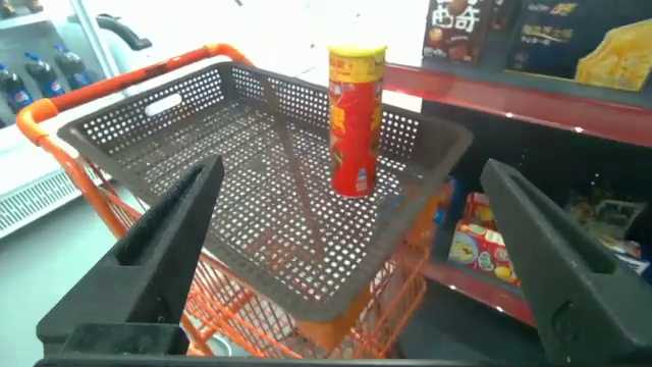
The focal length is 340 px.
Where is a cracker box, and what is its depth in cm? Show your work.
Pixel: (458, 16)
Edges: (426, 25), (485, 31)
Size in the image = √((485 - 426)² + (31 - 25)²) = 59 px
Real size ≈ 8.7 cm
Distance from the camera = focal length × real size / size in the image = 340 × 8.7 / 59 = 50.1 cm
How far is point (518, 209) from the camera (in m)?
0.10
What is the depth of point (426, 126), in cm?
51.4
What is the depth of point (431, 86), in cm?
53.1
